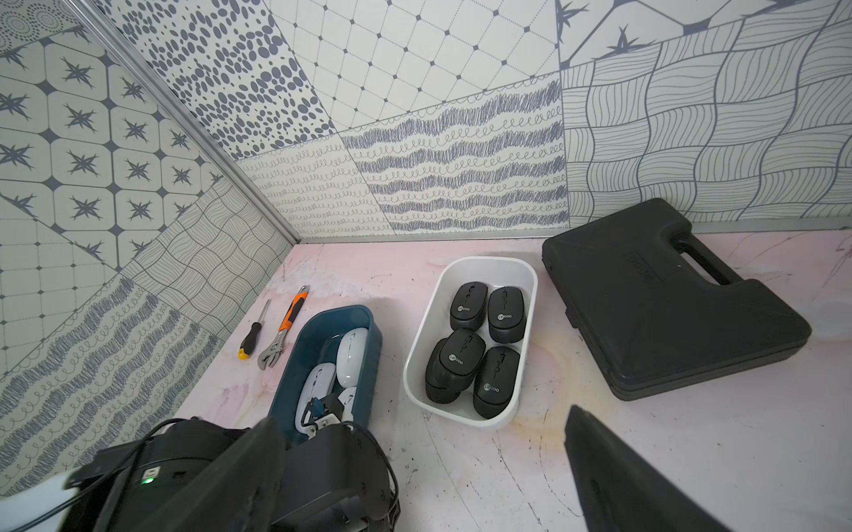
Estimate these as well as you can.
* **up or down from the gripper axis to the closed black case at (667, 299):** down
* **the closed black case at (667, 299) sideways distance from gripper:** 0.291 metres right
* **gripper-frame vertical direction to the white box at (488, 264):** down
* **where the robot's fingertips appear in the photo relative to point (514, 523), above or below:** above
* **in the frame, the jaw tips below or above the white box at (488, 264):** below
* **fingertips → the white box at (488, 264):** 0.433 metres
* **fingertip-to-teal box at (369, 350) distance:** 0.423 metres
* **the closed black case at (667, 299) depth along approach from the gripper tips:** 0.239 metres
